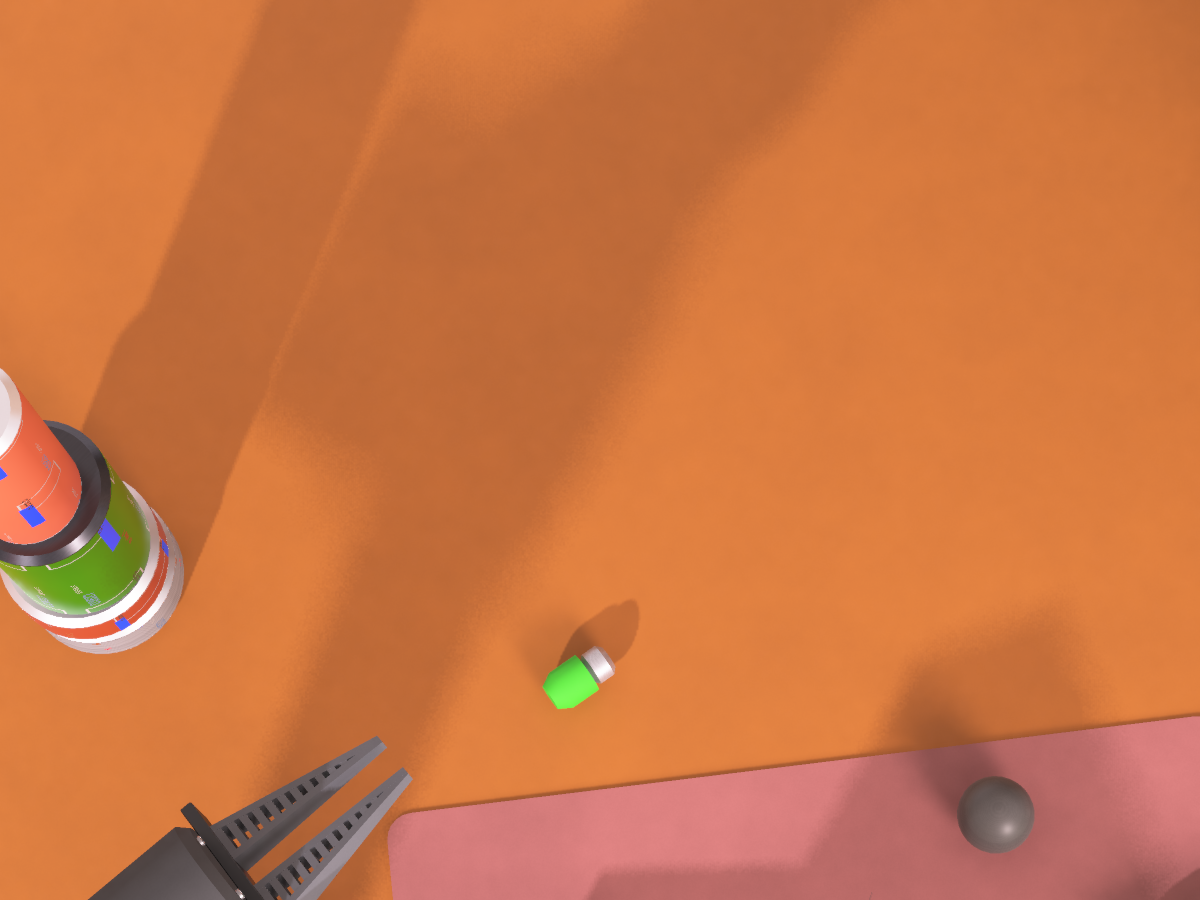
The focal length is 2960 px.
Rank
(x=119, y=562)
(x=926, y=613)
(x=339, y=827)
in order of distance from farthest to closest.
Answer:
(x=926, y=613)
(x=119, y=562)
(x=339, y=827)

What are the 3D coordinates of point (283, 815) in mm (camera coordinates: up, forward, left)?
(-158, 1278, 137)

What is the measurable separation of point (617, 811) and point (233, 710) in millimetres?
213

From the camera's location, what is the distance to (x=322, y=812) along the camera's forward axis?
1566 mm

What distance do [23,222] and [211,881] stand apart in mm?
556

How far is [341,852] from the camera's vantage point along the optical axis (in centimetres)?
126.2

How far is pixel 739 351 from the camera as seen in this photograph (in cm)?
162.9

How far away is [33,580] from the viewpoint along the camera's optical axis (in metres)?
1.457

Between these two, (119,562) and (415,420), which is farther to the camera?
(415,420)

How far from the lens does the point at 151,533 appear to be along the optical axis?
154.1cm

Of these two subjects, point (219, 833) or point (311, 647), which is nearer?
point (219, 833)

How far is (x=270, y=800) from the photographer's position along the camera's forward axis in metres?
1.284

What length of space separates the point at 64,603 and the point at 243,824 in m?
0.257

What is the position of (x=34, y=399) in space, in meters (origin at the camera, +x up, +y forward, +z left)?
(0.028, 1.638, 0.313)

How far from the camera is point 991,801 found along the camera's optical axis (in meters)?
1.511

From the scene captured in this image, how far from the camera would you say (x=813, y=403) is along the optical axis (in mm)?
1618

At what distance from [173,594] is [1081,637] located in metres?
0.485
